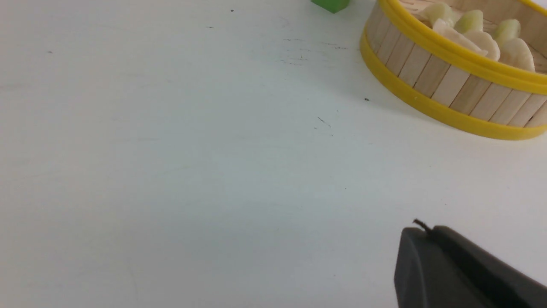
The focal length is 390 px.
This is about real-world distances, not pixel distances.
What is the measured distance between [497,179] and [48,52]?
1.222 feet

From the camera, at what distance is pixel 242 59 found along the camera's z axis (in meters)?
0.36

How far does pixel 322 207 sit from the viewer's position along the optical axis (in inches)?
10.03

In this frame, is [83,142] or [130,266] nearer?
[130,266]

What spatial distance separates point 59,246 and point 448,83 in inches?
12.29

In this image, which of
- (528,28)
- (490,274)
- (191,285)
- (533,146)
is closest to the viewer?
(490,274)

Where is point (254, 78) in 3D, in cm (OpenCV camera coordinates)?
(-1.9, -7.1, 34.2)

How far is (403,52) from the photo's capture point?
351mm

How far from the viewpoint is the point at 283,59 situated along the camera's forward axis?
14.79 inches

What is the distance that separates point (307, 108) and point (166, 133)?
121 mm

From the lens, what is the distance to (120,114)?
0.908 feet

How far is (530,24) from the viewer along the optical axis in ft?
1.45

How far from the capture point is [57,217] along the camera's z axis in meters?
0.21

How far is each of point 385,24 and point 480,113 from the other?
11.9 centimetres

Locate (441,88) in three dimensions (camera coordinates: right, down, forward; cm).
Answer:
(14.5, -6.1, 33.9)

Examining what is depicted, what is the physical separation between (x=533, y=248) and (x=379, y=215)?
0.11 meters

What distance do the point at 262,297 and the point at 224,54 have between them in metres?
0.23

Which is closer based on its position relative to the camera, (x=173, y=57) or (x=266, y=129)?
(x=266, y=129)

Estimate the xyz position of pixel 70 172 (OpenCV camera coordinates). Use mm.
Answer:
(-123, 8, 234)

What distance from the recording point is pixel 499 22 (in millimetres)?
466

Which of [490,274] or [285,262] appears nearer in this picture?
[490,274]

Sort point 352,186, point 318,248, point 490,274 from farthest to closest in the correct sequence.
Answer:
point 352,186 → point 318,248 → point 490,274

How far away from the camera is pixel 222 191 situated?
0.25 m
